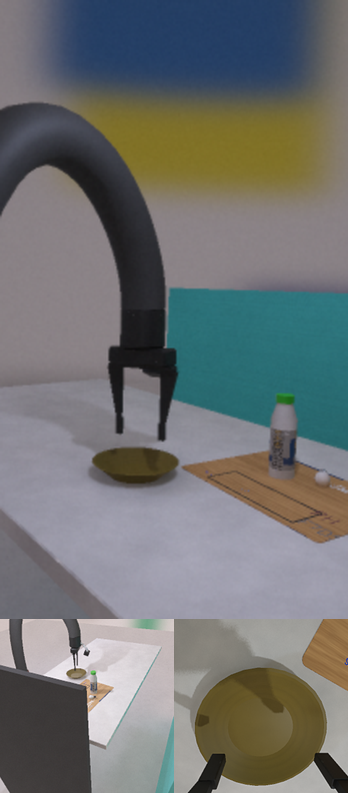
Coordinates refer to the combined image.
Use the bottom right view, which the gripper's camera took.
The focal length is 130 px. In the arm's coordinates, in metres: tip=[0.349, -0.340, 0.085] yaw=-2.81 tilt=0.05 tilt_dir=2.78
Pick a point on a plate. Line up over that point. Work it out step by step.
Plate: pixel (261, 725)
Where the gripper would land: (263, 727)
Gap right in the picture ≈ -0.002 m
Gap up in the picture ≈ 0.002 m
Picture right, in the arm's axes = (cos(yaw), sin(yaw)) = (cos(-2.81), sin(-2.81)) = (-0.946, -0.326)
Picture up, in the arm's axes = (-sin(yaw), cos(yaw)) = (0.326, -0.946)
Move = gap right × picture right + gap up × picture up = -0.002 × (-0.946, -0.326) + 0.002 × (0.326, -0.946) = (0.003, -0.001) m
Goal = tip + move = (0.349, -0.340) + (0.003, -0.001) = (0.352, -0.341) m
Distance to move = √(0.003² + (-0.001)²) = 0.003 m
Lined up already (within 0.02 m)? 0.003 < 0.02, so yes
